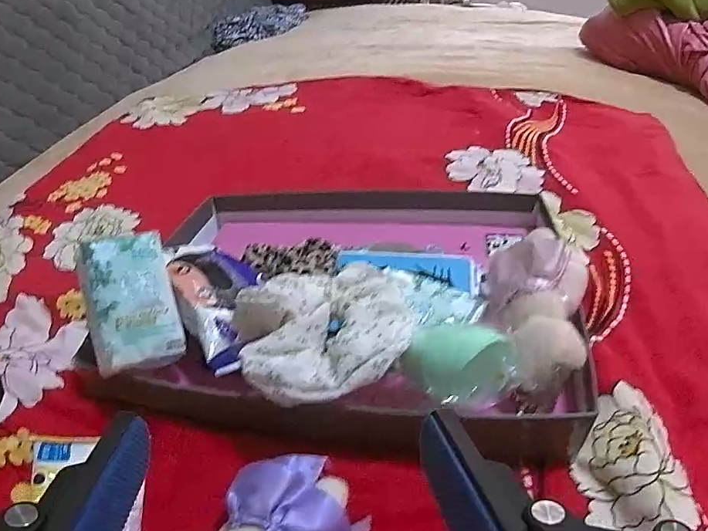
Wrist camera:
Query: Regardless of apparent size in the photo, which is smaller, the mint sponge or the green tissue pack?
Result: the mint sponge
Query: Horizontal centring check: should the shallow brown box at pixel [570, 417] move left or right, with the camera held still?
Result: left
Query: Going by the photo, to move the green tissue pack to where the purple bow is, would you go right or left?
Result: right
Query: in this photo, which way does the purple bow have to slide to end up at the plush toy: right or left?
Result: right
